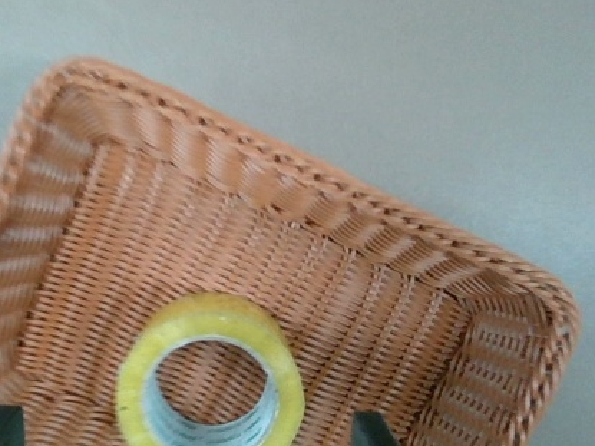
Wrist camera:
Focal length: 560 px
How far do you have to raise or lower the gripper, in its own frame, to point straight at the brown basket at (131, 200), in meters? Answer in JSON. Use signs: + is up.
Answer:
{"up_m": 0.065}
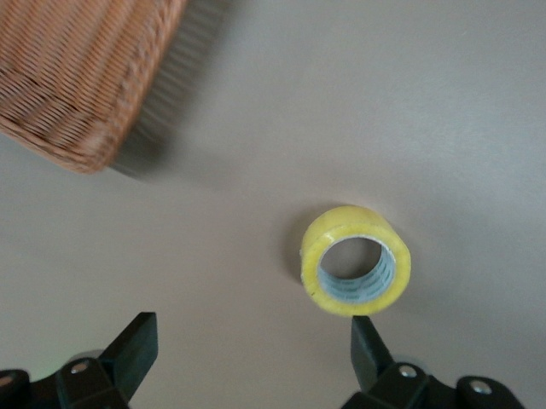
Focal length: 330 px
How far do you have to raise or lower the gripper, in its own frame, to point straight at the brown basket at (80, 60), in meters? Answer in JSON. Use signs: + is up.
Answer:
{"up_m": 0.196}
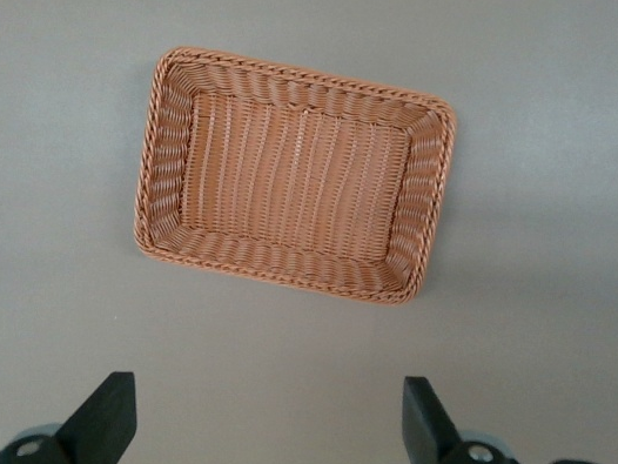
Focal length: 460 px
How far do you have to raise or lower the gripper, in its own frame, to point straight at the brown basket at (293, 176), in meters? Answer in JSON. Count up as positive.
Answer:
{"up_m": 0.092}
